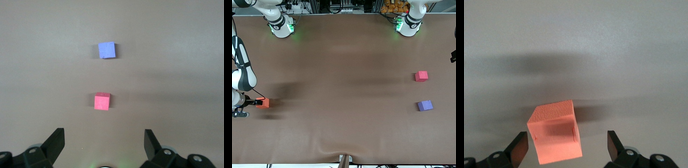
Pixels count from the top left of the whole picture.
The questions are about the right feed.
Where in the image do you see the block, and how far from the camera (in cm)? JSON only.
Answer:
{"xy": [555, 131], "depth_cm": 17.0}

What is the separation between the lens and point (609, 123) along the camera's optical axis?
0.776ft

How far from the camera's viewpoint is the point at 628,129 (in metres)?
0.241

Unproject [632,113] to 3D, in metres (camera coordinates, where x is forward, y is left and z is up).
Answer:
(0.234, -0.095, -0.050)

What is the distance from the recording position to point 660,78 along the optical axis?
223mm

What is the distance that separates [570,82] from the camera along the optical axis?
217mm

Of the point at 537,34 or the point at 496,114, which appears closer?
the point at 537,34

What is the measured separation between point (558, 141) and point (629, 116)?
0.132 meters

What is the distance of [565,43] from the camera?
0.672 feet

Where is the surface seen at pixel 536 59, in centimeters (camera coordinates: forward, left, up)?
(20.8, 6.3, 3.9)

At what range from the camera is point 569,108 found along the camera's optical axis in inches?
7.47

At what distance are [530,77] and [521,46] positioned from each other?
0.155ft

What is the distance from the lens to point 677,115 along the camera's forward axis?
0.239 metres

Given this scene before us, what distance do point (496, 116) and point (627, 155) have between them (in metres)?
0.212

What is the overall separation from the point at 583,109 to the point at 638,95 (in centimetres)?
9.6

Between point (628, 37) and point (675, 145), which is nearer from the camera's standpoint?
point (628, 37)

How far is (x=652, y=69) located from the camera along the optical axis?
0.220m

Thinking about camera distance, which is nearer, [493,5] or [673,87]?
[493,5]
